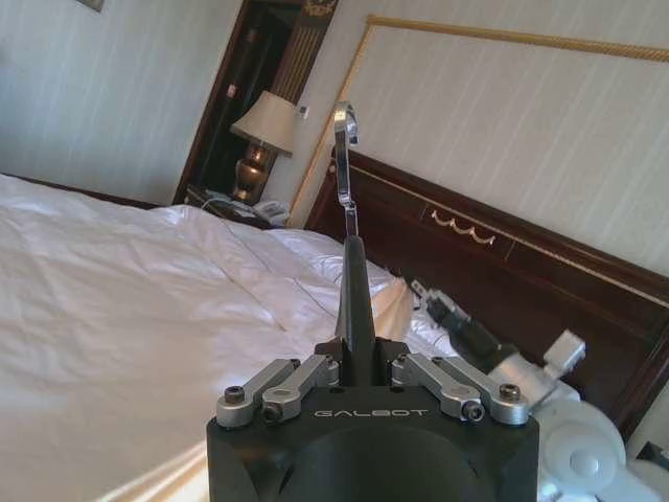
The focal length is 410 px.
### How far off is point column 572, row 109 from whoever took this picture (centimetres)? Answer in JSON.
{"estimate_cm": 180.4}

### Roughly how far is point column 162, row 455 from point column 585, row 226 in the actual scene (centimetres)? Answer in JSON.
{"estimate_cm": 175.6}

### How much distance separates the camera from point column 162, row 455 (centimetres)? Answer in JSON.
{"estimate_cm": 60.8}

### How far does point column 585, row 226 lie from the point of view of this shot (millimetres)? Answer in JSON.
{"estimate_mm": 1712}

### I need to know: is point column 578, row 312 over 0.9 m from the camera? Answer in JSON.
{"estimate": true}

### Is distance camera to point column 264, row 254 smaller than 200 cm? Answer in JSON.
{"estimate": true}

